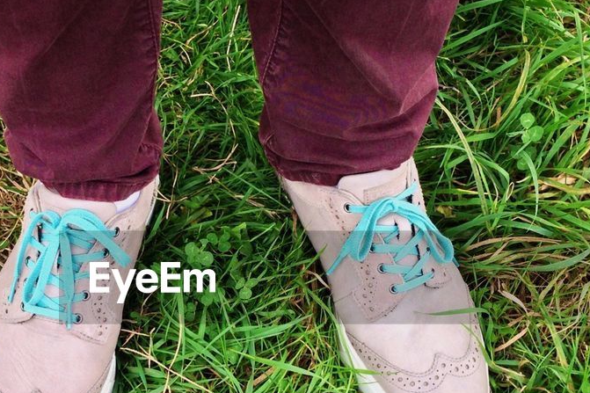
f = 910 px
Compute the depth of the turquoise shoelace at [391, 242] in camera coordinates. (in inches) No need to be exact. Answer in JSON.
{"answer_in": 26}
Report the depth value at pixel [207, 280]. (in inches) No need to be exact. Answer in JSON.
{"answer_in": 28}
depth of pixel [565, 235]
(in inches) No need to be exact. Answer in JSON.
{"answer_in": 28}
